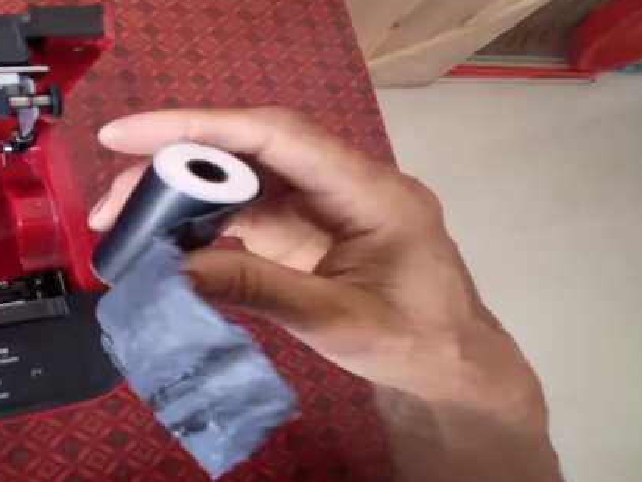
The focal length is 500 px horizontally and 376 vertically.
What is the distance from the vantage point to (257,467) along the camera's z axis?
1.046 ft

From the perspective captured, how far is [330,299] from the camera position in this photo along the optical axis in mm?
152

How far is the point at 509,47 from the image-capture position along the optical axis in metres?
1.86

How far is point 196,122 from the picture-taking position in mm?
133

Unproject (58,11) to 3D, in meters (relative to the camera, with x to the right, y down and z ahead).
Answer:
(-0.070, -0.088, 0.125)

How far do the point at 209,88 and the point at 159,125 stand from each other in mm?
244

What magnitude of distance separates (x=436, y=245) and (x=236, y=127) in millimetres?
68

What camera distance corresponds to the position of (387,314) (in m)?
0.16

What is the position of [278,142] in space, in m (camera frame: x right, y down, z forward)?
(-0.011, -0.035, 0.140)

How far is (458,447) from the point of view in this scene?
22.8 cm

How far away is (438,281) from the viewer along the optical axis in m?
0.16

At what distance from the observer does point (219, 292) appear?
0.452ft

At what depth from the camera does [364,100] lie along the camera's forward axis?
1.431 feet

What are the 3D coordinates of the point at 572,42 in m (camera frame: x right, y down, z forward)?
(0.682, -0.796, 1.947)
